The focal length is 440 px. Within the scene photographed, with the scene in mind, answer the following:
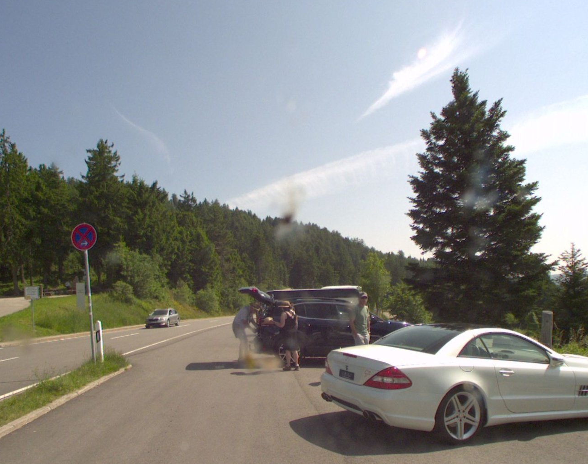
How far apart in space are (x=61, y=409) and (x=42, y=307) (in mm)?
33883

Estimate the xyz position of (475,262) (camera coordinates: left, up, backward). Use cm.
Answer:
(-801, -145, -2031)

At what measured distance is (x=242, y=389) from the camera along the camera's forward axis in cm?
743

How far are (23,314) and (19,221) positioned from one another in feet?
116

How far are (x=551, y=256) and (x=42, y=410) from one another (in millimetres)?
18532

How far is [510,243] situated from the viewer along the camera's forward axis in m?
17.8

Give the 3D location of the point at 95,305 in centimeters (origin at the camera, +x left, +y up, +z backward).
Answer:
(1815, -659, -3833)

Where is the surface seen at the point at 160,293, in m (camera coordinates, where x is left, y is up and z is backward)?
(17.41, -7.82, -55.21)

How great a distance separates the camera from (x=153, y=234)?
5975 centimetres

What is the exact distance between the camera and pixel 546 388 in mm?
5427

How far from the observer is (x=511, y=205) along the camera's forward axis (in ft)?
62.4

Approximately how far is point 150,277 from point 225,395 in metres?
48.7

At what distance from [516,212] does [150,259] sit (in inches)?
1652

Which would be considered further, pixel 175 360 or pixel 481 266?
pixel 481 266

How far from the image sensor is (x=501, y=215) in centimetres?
1816

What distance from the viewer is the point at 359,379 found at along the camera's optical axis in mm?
4991

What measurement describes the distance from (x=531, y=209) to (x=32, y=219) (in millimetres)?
64817

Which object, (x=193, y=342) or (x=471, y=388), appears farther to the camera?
(x=193, y=342)

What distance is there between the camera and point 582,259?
2779cm

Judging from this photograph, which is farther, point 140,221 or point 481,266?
point 140,221

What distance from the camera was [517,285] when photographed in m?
17.7

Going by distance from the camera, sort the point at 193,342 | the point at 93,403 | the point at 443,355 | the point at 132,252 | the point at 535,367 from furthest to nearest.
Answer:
the point at 132,252, the point at 193,342, the point at 93,403, the point at 535,367, the point at 443,355

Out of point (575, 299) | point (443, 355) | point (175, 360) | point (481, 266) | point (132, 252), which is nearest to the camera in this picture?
point (443, 355)
